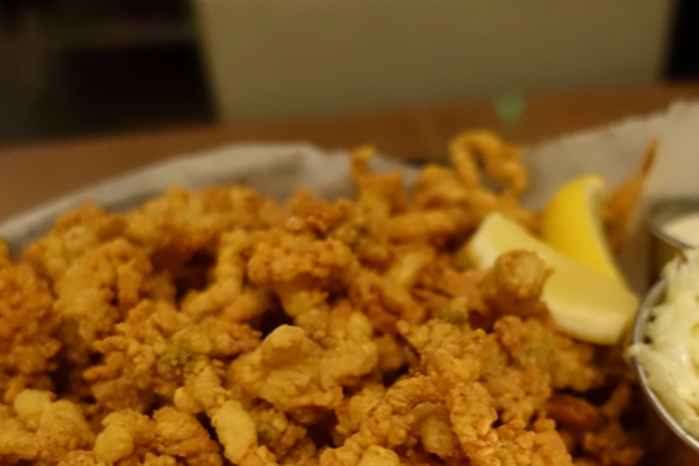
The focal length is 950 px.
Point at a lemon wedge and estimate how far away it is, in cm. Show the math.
Position in the image: (565, 285)
Edges: (479, 226), (625, 327)
Size in pixels = √((625 − 479)² + (327 − 226)²) = 178 px
Physical size ≈ 4.2 cm
Distance from the camera = focal length × physical size ÷ size in pixels = 950 × 4.2 ÷ 178 = 22.4 cm
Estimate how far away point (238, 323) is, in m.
0.205
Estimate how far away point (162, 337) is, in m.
0.197
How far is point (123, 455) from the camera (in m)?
0.181
